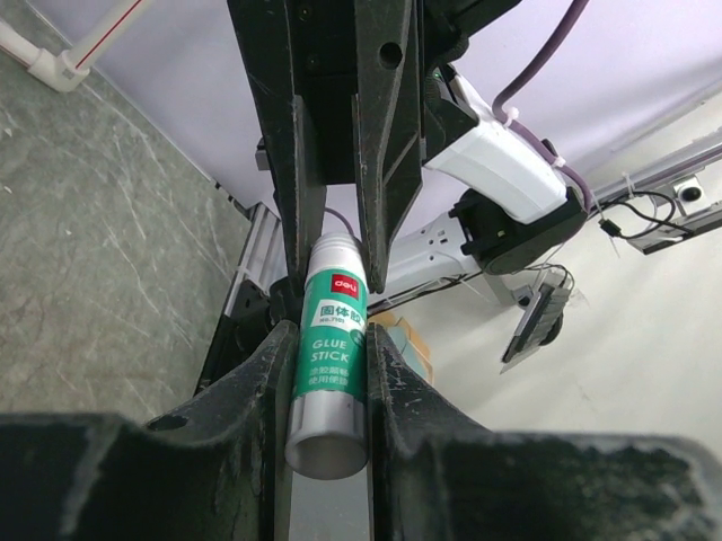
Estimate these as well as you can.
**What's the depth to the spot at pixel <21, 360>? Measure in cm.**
42.6 centimeters

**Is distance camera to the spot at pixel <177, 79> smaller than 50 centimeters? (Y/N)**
N

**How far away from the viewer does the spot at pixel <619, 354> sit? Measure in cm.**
148.2 centimeters

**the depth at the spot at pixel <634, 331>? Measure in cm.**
139.9 centimeters

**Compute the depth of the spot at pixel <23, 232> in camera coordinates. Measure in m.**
0.477 meters

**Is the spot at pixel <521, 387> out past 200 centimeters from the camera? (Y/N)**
N

